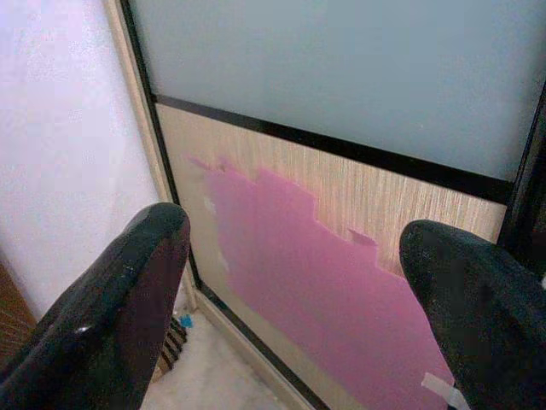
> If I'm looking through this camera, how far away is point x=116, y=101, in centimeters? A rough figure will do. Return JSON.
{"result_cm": 78}
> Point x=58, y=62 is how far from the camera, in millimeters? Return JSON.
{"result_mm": 688}
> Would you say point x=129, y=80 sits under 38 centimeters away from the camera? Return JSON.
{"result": false}
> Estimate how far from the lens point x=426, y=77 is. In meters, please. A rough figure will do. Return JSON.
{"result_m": 0.29}
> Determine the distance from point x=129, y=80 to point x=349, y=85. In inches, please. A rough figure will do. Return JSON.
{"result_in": 23}
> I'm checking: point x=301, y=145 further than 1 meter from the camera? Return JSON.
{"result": false}
